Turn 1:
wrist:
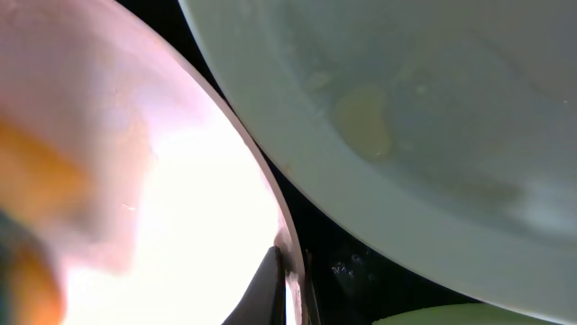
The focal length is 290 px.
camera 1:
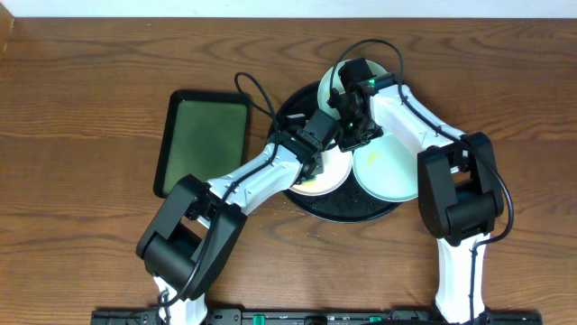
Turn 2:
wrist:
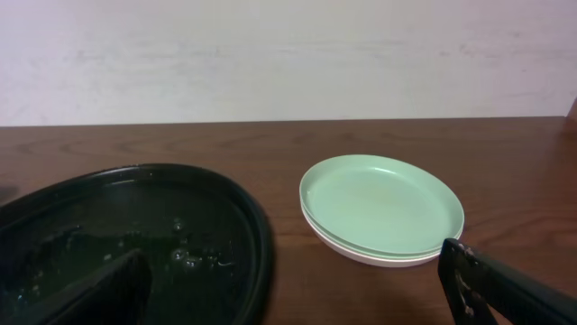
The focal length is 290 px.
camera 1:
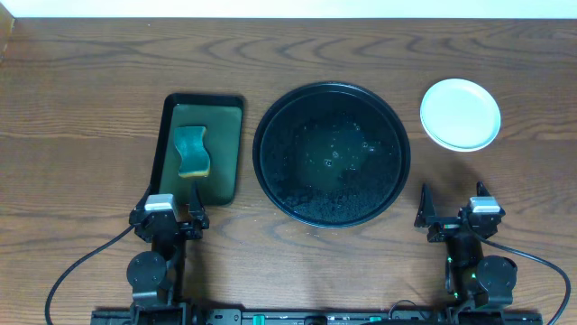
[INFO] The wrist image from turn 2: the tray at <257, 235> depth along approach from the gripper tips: 18.5 cm
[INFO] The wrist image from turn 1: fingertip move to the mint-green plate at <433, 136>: Right: 4.0 cm, up: 4.4 cm and forward: 0.4 cm
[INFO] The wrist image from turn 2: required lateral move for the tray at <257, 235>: Left
